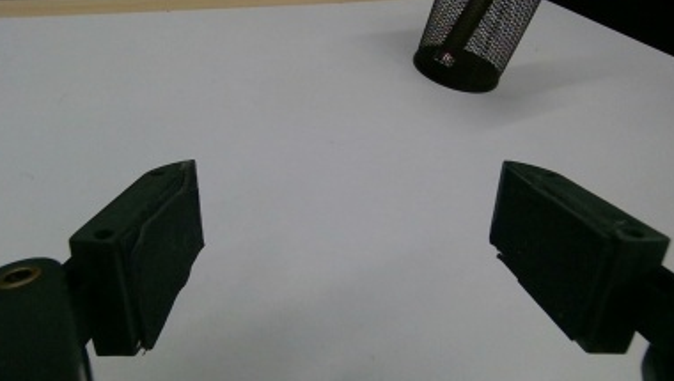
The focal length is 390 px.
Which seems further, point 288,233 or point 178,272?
point 288,233

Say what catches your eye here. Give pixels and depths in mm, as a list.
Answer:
- cup [478, 31]: 313 mm

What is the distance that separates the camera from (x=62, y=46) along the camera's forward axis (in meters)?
0.280

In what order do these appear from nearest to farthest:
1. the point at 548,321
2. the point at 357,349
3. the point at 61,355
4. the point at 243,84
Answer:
the point at 61,355, the point at 357,349, the point at 548,321, the point at 243,84

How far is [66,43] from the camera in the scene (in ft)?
0.934

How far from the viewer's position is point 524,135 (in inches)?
12.34

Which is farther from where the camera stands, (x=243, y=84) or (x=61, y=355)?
(x=243, y=84)

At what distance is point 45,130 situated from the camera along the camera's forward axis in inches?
8.47

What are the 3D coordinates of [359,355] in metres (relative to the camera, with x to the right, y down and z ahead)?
(0.009, 0.068, 0.159)

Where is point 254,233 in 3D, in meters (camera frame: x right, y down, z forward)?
(-0.042, 0.021, 0.193)

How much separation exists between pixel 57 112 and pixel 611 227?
0.276 meters

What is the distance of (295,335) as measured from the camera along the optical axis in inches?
6.30

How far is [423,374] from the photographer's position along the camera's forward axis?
0.159 m

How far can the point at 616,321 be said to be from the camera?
0.076 meters

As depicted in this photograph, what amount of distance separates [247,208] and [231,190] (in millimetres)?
16

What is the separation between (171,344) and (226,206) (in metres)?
0.075

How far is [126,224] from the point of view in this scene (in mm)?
70

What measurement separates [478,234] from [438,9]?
208 millimetres
